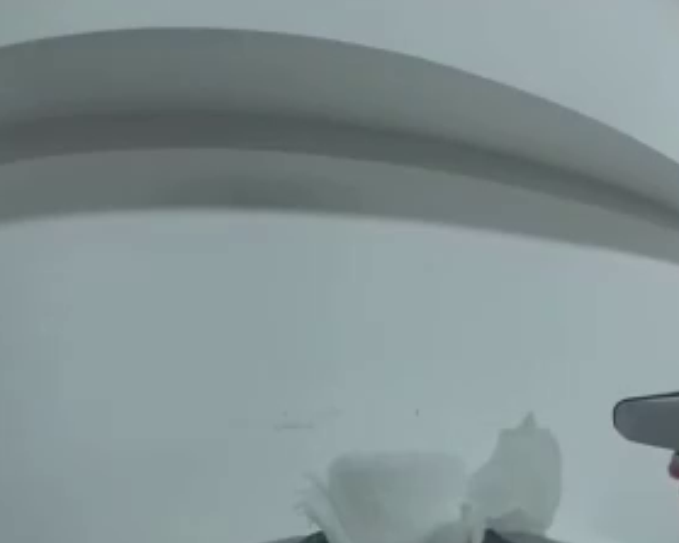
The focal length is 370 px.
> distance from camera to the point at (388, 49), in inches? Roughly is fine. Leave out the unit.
17
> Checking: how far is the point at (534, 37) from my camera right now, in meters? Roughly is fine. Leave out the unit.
0.52
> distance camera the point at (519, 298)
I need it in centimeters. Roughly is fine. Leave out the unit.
57
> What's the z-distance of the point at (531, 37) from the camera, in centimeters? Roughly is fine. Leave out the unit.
51
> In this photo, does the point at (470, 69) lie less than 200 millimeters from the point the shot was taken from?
No
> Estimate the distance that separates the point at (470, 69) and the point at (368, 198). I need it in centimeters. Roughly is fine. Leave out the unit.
23
